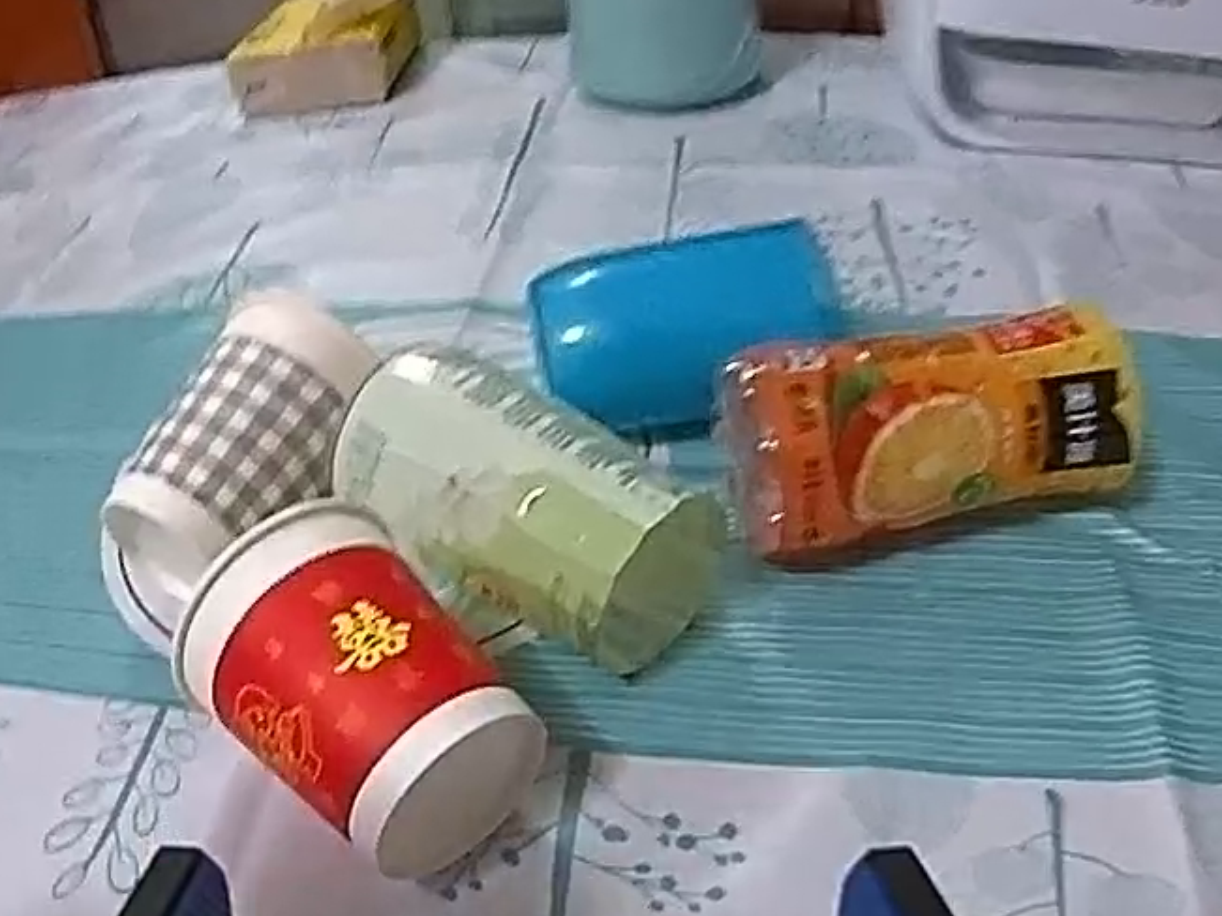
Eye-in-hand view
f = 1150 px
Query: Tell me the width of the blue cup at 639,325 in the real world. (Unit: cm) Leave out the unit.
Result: 6.3
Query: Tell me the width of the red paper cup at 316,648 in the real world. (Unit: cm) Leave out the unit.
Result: 5.6
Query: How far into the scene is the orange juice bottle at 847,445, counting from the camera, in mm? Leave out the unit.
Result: 310
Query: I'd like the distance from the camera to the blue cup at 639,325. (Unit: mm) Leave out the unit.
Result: 368
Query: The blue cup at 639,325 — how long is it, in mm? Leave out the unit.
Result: 101
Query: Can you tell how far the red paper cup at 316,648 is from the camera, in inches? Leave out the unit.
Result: 10.4
